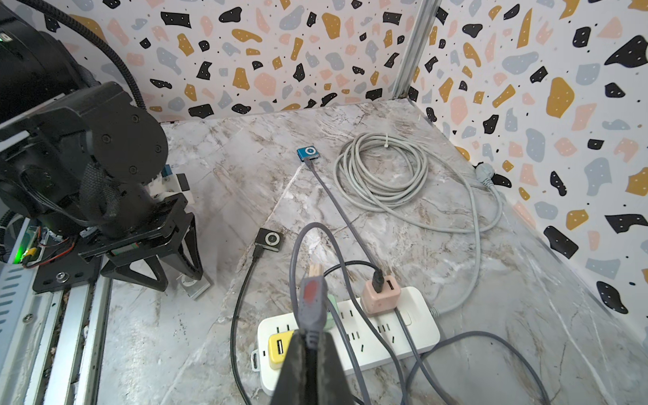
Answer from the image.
How far does the white power strip at x=418, y=330 lie from the point of view of this shot?
1) 0.349 metres
2) 0.247 metres
1

The spot at pixel x=571, y=83 vs the pink charger at x=381, y=295, which is nearer the lens?
1) the spot at pixel x=571, y=83
2) the pink charger at x=381, y=295
2

Tell me which of the spot at pixel x=387, y=213 and the spot at pixel x=527, y=356 is more distant from the lens.
1) the spot at pixel x=527, y=356
2) the spot at pixel x=387, y=213
2

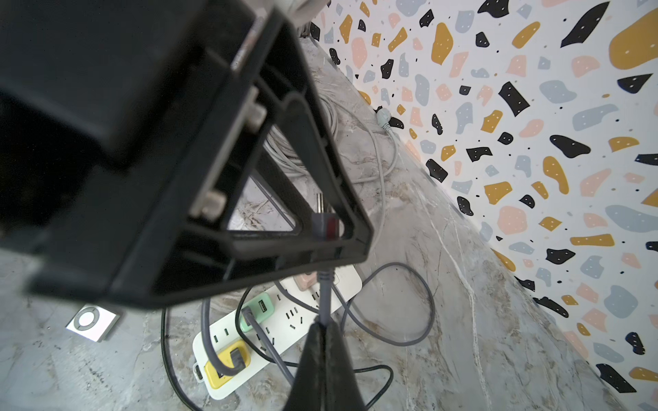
How far does the spot at pixel x=496, y=42 lie from the point of view of this shot?
1) 0.378 metres
2) 0.632 metres
1

The spot at pixel x=438, y=383 vs the spot at pixel x=533, y=186, which is nearer the lens?
1) the spot at pixel x=438, y=383
2) the spot at pixel x=533, y=186
1

Tell me which of the spot at pixel x=561, y=46 and the spot at pixel x=561, y=304 is more distant from the lens.
1) the spot at pixel x=561, y=46
2) the spot at pixel x=561, y=304
2

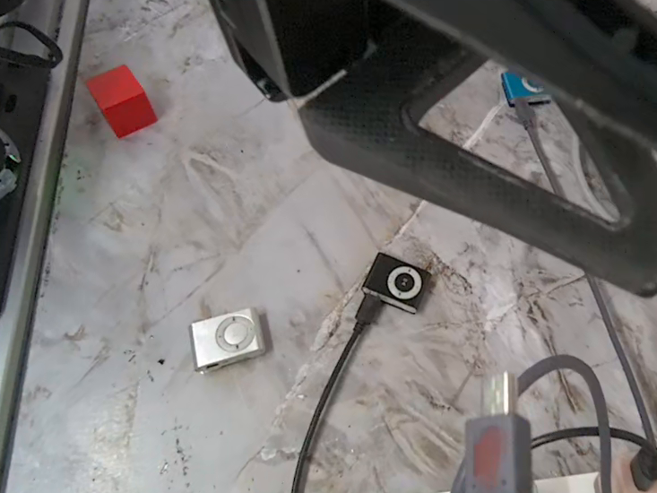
How far does the spot at pixel x=168, y=265 lie from the point of view of this shot?
1) 0.449 metres
2) 0.972 metres
1

The spot at pixel x=572, y=432 vs the grey USB plug at x=499, y=478, which is nearer the lens?
1) the spot at pixel x=572, y=432
2) the grey USB plug at x=499, y=478
2

Tell me which of the spot at pixel x=475, y=160 and the spot at pixel x=401, y=417 is more distant from the lens.
1) the spot at pixel x=475, y=160
2) the spot at pixel x=401, y=417
2

